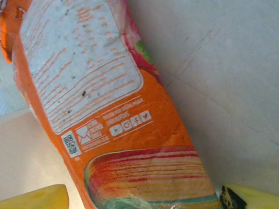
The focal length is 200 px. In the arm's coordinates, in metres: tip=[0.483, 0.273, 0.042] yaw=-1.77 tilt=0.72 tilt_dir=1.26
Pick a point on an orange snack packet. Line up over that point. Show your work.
Orange snack packet: at (113, 124)
Going straight down, the gripper lands at: (143, 194)
Gap right in the image ≈ -0.005 m
Gap up in the image ≈ 0.038 m
Image right, in the arm's axes = (cos(yaw), sin(yaw)) = (cos(-1.77), sin(-1.77)) = (-0.198, -0.980)
Image up, in the arm's axes = (-sin(yaw), cos(yaw)) = (0.980, -0.198)
Move = gap right × image right + gap up × image up = -0.005 × (-0.198, -0.980) + 0.038 × (0.980, -0.198) = (0.038, -0.003) m
Target = tip + move = (0.483, 0.273) + (0.038, -0.003) = (0.521, 0.270) m
Length of the move = √(0.038² + (-0.003)²) = 0.038 m
Already lined up (within 0.02 m)? 0.038 ≥ 0.02, so no
